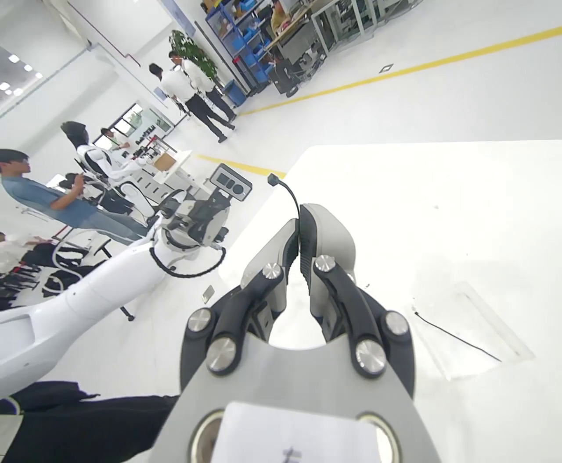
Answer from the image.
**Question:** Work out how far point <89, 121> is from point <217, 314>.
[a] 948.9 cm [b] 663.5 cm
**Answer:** b

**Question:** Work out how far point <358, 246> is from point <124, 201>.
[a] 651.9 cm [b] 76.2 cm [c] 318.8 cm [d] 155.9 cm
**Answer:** c

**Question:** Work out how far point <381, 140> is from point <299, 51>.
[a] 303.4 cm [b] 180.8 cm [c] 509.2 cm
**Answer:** a

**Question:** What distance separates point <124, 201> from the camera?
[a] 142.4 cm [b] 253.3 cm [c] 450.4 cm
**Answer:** b

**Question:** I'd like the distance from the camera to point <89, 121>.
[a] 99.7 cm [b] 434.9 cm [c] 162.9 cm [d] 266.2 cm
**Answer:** b

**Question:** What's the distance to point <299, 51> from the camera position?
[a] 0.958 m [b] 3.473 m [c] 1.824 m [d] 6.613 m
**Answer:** b

